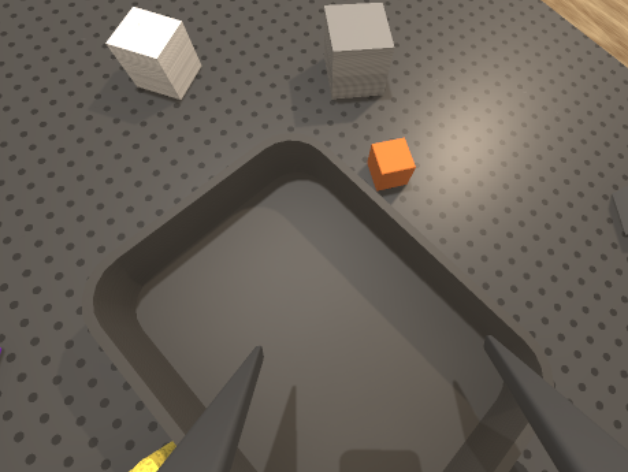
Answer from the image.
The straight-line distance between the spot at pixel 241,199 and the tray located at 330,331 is 100 mm.
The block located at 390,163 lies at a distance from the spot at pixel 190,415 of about 176 mm.
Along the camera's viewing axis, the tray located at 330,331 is 183 mm out.
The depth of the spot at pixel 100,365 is 186 mm.
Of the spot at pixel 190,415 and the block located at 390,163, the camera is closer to the spot at pixel 190,415.
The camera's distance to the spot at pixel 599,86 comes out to 241 mm.
